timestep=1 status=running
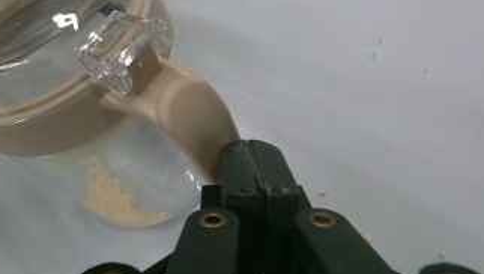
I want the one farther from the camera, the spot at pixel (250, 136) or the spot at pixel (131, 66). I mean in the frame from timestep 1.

the spot at pixel (250, 136)

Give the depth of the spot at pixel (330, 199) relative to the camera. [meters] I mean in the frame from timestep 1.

approximately 0.152 metres

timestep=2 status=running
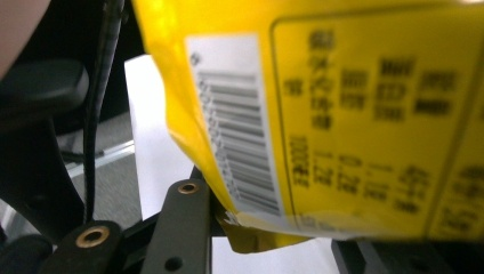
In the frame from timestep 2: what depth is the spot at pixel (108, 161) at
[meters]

approximately 1.160 metres

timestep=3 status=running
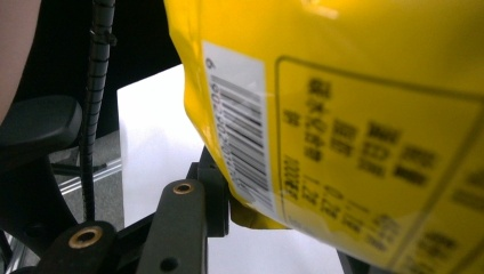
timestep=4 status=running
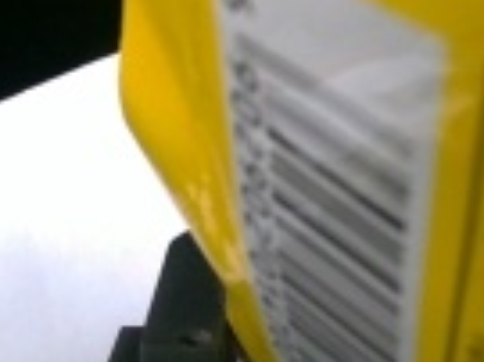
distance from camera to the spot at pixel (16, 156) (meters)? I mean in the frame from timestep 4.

approximately 0.362 metres

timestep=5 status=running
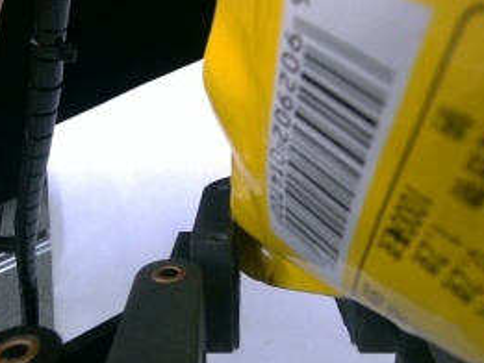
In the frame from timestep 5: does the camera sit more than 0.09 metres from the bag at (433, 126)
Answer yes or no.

no

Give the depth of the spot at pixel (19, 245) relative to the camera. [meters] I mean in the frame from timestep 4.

approximately 0.314 metres

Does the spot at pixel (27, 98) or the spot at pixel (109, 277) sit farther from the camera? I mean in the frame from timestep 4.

the spot at pixel (27, 98)

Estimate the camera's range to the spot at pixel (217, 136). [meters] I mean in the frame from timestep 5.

approximately 0.317 metres

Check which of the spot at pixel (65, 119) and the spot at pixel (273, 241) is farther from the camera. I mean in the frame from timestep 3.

the spot at pixel (65, 119)

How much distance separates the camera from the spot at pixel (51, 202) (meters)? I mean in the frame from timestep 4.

approximately 0.330 metres

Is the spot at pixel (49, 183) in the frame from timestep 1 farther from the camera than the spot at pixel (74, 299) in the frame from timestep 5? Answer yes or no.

no

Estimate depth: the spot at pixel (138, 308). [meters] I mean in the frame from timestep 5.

approximately 0.062 metres

